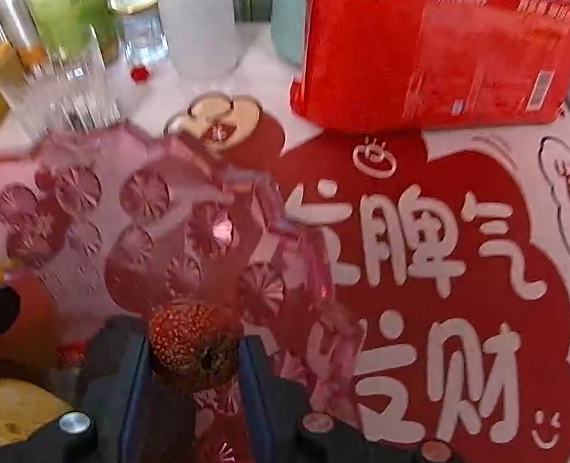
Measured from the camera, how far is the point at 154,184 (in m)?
0.20

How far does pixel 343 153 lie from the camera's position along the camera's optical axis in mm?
289

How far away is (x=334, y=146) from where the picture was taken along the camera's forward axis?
0.29 metres

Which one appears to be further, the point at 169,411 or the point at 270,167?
the point at 270,167

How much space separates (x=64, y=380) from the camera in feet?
0.60

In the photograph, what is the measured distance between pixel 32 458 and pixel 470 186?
306 millimetres

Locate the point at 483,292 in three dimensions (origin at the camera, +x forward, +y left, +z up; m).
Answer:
(0.237, -0.132, -0.038)

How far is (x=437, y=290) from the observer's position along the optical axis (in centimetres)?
23.6

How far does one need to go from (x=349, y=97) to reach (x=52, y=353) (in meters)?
0.25

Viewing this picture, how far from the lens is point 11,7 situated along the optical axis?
0.881 feet

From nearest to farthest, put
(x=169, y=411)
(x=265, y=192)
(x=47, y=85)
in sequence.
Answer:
1. (x=169, y=411)
2. (x=265, y=192)
3. (x=47, y=85)

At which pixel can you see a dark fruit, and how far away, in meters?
(165, 420), 0.142 meters

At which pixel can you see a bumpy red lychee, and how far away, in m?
(195, 345), 0.111 m

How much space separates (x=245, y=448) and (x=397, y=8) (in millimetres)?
249

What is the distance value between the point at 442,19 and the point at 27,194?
0.28 metres

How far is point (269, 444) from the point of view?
7.4cm

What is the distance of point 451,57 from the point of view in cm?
24.4

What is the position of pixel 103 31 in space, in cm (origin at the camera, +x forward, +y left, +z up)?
(30.3, 15.5, 18.6)

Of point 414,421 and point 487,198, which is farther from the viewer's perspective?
point 487,198

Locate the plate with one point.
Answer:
[88,199]
